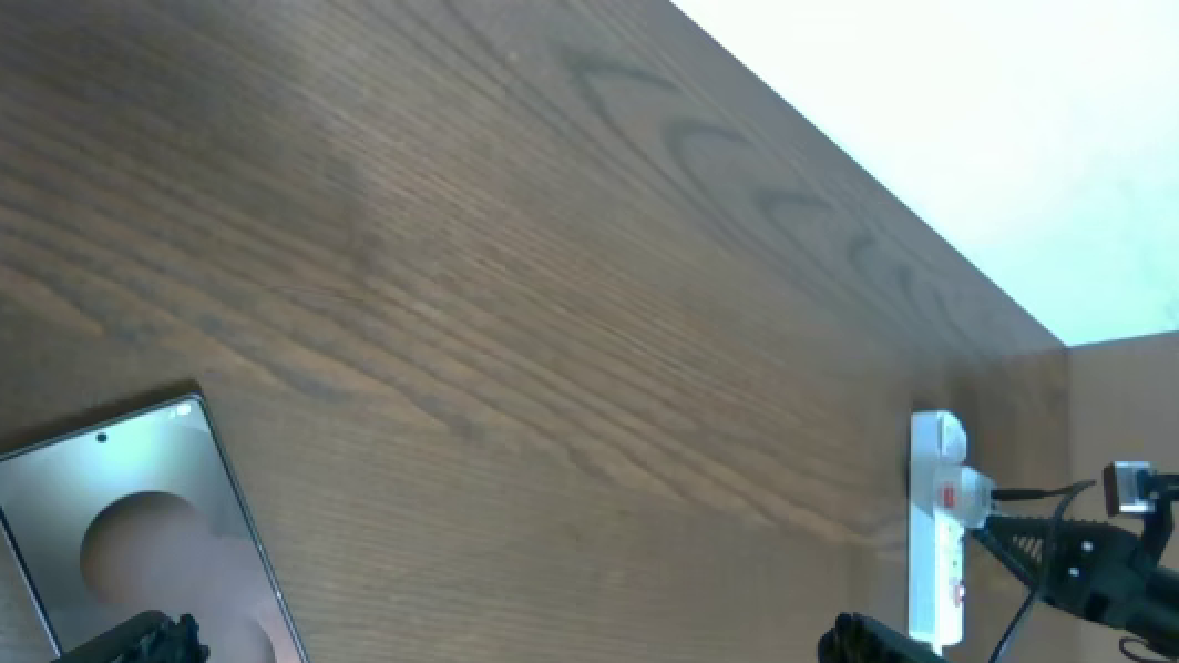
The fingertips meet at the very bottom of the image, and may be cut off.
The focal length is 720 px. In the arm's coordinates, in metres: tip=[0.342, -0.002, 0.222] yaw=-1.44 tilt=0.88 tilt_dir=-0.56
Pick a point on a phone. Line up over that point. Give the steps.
Phone: at (118, 497)
Spot straight below the gripper: (144, 569)
Gap right in the image ≈ -0.012 m
Gap up in the image ≈ 0.027 m
Image right, in the arm's axes = (cos(yaw), sin(yaw)) = (cos(-1.44), sin(-1.44)) = (0.130, -0.991)
Image up, in the arm's axes = (-sin(yaw), cos(yaw)) = (0.991, 0.130)
Move = gap right * image right + gap up * image up = -0.012 * (0.130, -0.991) + 0.027 * (0.991, 0.130) = (0.025, 0.015) m
Goal = tip + move = (0.342, -0.002) + (0.025, 0.015) = (0.367, 0.013) m
Distance to move = sqrt(0.025^2 + 0.015^2) = 0.029 m
Lined up before the move (within 0.02 m)? 0.029 >= 0.02, so no
